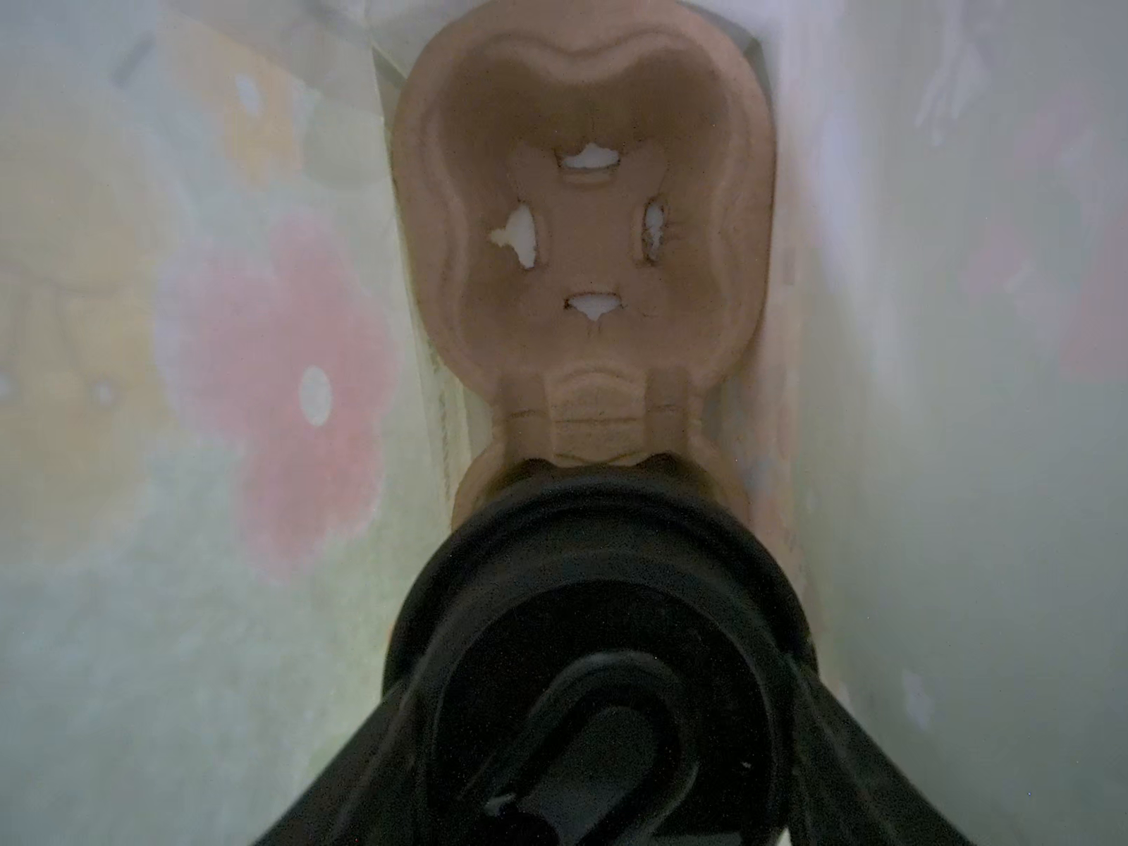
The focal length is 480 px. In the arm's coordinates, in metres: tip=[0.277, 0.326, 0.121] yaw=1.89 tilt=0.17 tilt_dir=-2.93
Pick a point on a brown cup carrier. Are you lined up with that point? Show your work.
Brown cup carrier: at (592, 327)
Spot straight below the gripper: (599, 689)
Offset right in the picture ≈ -0.001 m
Offset up in the picture ≈ 0.054 m
Picture right, in the arm's axes = (cos(yaw), sin(yaw)) = (cos(1.89), sin(1.89)) = (-0.314, 0.949)
Picture up, in the arm's axes = (-sin(yaw), cos(yaw)) = (-0.949, -0.314)
Move = offset right × picture right + offset up × picture up = -0.001 × (-0.314, 0.949) + 0.054 × (-0.949, -0.314) = (-0.051, -0.018) m
Target = tip + move = (0.277, 0.326) + (-0.051, -0.018) = (0.226, 0.308) m
Length of the move = √((-0.051)² + (-0.018)²) = 0.054 m
Lined up (within 0.02 m)? 0.054 ≥ 0.02, so no
